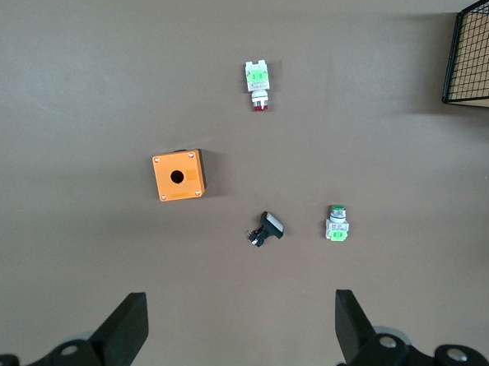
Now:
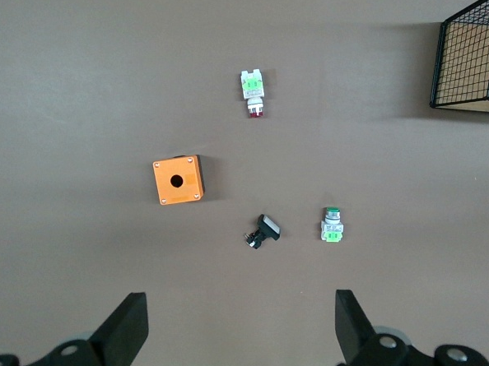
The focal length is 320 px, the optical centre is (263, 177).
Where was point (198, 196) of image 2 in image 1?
[200, 192]
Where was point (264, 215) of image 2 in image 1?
[267, 213]
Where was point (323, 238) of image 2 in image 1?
[327, 236]
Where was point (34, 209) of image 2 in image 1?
[30, 203]
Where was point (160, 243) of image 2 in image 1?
[159, 239]
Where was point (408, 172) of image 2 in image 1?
[417, 170]
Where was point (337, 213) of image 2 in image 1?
[342, 211]
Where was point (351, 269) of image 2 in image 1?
[356, 268]
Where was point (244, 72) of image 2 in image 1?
[248, 63]
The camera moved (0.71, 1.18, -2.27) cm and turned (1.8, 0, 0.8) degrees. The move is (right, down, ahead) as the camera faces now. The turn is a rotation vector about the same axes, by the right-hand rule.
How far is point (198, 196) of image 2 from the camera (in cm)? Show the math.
Match in image 1: (200, 192)
Lens distortion: small
Corrected for the turn = (200, 192) rotated by (-1.8, 0, -0.8) degrees = (200, 203)
Disparity in y = 203 - 196 = 7 px, too small to triangulate
Depth by eye: about 55.5 cm
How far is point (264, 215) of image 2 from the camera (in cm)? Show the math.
Match in image 1: (267, 213)
Lens distortion: small
Corrected for the turn = (267, 213) rotated by (-1.8, 0, -0.8) degrees = (268, 223)
Disparity in y = 223 - 215 = 8 px, too small to triangulate
Depth by eye: about 62.7 cm
